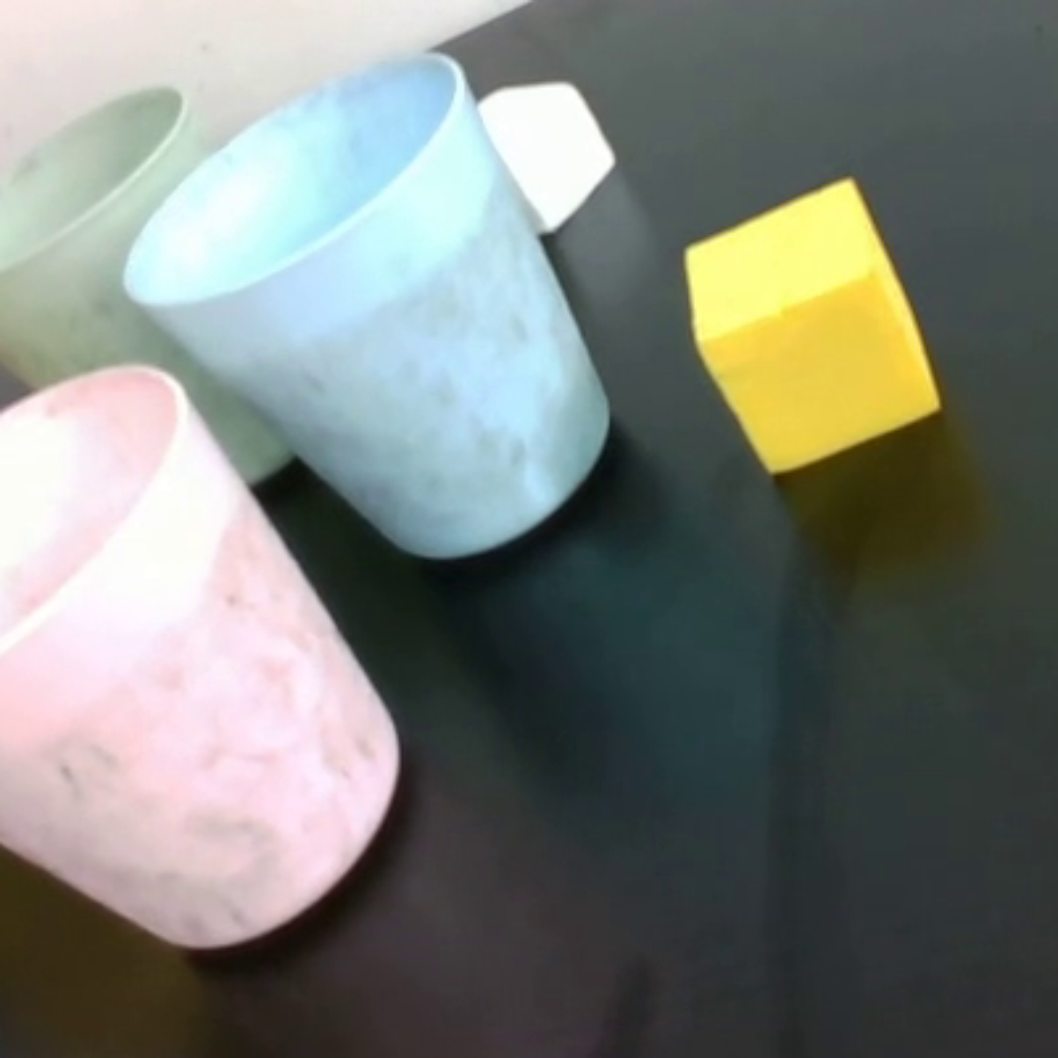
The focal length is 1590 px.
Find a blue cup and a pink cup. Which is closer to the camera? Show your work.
Blue cup: at (386, 325), depth ≈ 30.0 cm
Pink cup: at (112, 639), depth ≈ 24.1 cm
Compare the depths: 24.1 < 30.0
Closer to the camera: pink cup
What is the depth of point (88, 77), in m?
0.63
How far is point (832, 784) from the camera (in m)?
0.23
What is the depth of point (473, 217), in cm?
30.3
